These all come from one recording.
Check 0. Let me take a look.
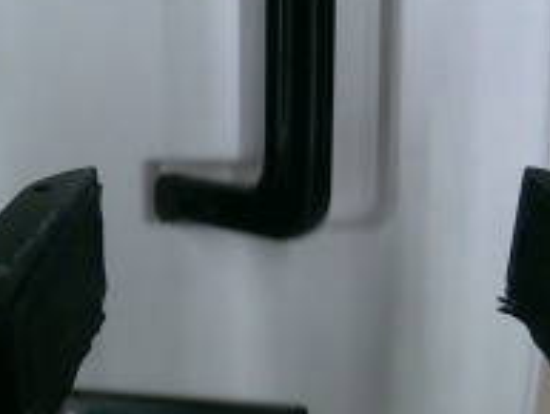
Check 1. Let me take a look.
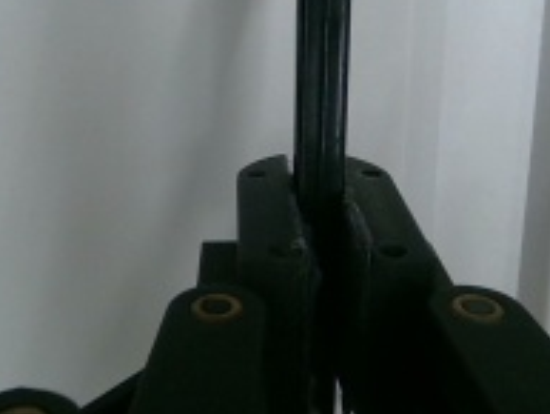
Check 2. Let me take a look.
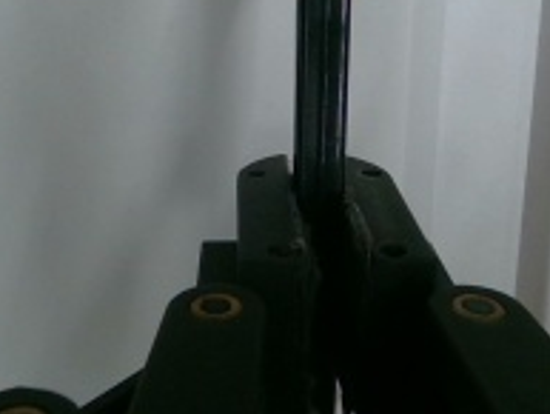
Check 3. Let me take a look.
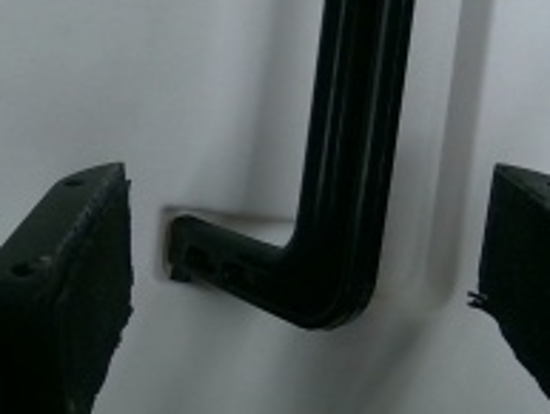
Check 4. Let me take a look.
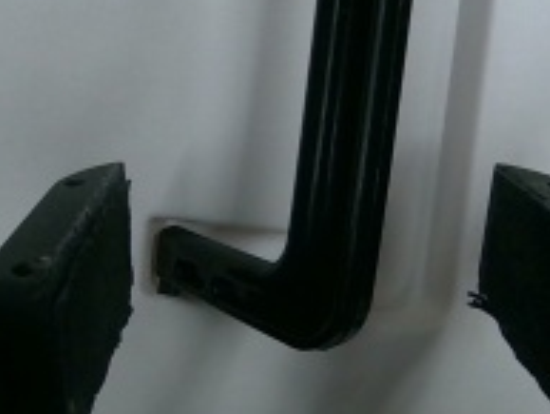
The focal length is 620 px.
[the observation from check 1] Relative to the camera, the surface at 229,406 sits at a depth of 60 millimeters.
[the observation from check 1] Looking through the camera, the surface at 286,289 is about 80 millimeters away.
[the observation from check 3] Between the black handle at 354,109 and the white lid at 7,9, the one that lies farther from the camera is the white lid.
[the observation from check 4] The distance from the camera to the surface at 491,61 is 121 millimeters.
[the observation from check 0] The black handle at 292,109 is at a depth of 137 millimeters.
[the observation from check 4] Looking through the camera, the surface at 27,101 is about 120 millimeters away.
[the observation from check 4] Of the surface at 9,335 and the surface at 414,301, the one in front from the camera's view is the surface at 9,335.
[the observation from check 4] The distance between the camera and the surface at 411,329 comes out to 127 millimeters.
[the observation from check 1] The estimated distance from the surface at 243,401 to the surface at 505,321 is 33 millimeters.
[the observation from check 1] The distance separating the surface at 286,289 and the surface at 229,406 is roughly 22 millimeters.
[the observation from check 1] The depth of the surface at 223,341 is 69 millimeters.
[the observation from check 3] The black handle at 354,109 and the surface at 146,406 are 82 millimeters apart.
